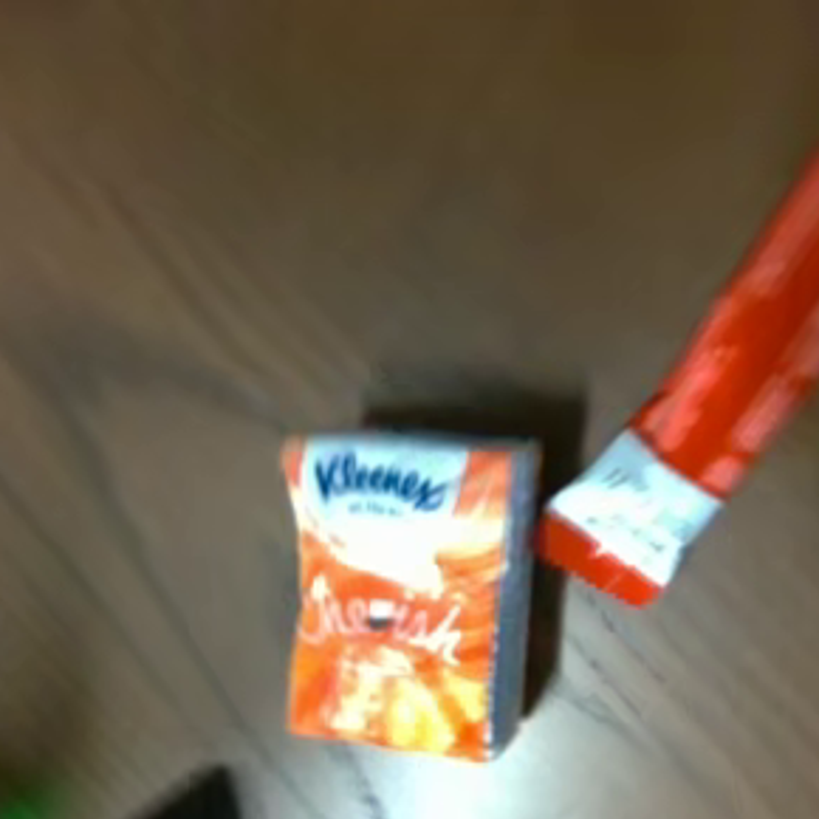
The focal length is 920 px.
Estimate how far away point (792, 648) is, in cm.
21.3
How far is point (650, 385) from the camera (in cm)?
21.1
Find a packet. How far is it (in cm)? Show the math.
Pixel: (410, 504)
Opposite edges: (391, 748), (411, 435)
Span in pixels = √((411 - 391)² + (748 - 435)²) = 314 px
Physical span ≈ 7.0 cm
Depth = focal length · physical span / span in pixels = 920 · 7.0 / 314 = 20.5 cm
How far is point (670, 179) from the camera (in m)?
0.204
